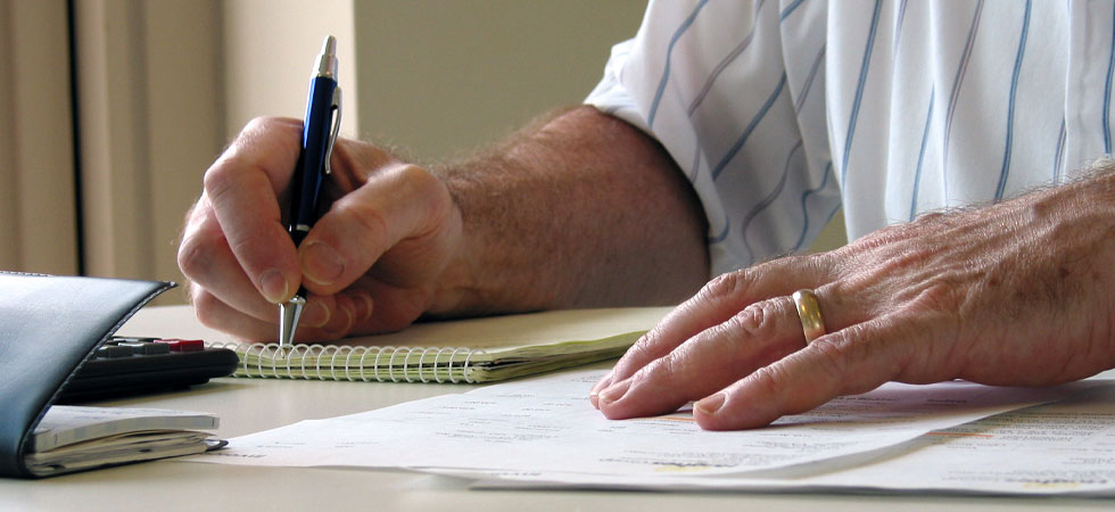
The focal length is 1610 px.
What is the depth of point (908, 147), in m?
0.893
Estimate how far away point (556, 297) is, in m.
0.916
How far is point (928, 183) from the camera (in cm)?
88.0
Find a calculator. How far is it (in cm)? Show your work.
Location: (147, 369)
Opposite edges: (67, 382), (236, 355)
Size in pixels = √((236 − 67)² + (382 − 355)²) = 171 px
Actual size ≈ 6.4 cm
Distance from the camera = focal length × actual size ÷ size in pixels = 1610 × 6.4 ÷ 171 = 60.3 cm
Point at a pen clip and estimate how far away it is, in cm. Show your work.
Location: (333, 130)
Opposite edges: (327, 174), (338, 87)
Size in pixels = √((338 − 327)² + (174 − 87)²) = 88 px
Actual size ≈ 4.1 cm
Distance from the camera = focal length × actual size ÷ size in pixels = 1610 × 4.1 ÷ 88 = 75.0 cm
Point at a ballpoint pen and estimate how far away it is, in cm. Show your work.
Location: (311, 170)
Opposite edges: (283, 347), (331, 35)
Size in pixels = √((331 − 283)² + (347 − 35)²) = 316 px
Actual size ≈ 14.6 cm
Distance from the camera = focal length × actual size ÷ size in pixels = 1610 × 14.6 ÷ 316 = 74.4 cm
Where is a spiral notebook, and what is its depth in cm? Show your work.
Location: (457, 348)
Opposite edges: (236, 372), (666, 311)
Size in pixels = √((666 − 236)² + (372 − 311)²) = 434 px
Actual size ≈ 17.7 cm
Distance from the camera = focal length × actual size ÷ size in pixels = 1610 × 17.7 ÷ 434 = 65.7 cm
